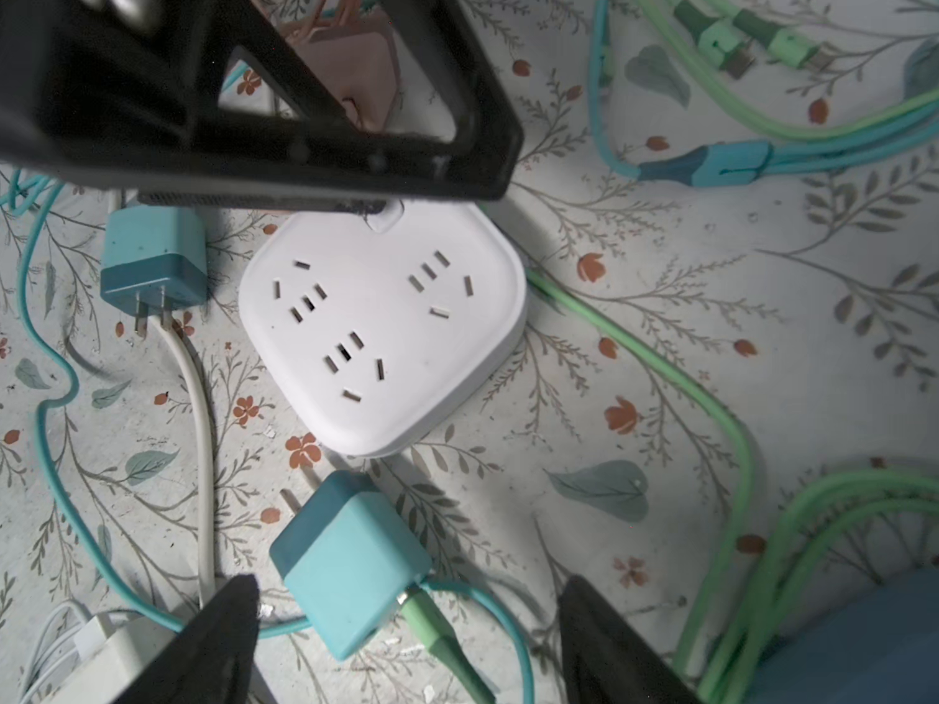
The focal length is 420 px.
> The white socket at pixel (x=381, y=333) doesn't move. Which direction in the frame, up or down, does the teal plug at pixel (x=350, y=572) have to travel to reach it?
Up
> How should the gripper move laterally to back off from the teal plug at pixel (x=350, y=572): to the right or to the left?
Right
